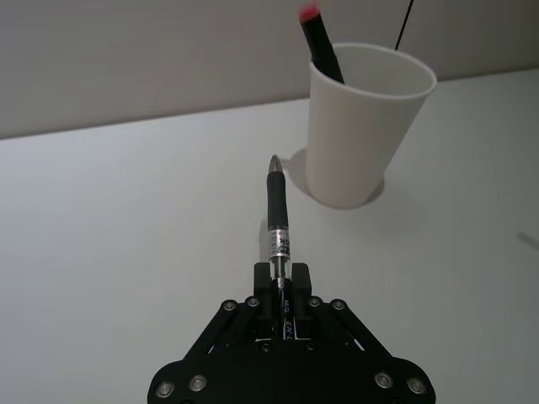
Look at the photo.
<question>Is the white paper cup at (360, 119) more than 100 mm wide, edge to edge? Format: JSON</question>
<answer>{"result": false}</answer>
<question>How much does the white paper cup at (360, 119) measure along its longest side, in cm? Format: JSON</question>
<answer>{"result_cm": 13}</answer>
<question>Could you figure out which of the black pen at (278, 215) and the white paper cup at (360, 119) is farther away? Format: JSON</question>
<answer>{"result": "white paper cup"}</answer>
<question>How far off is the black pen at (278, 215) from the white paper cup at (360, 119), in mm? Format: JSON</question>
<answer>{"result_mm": 88}</answer>
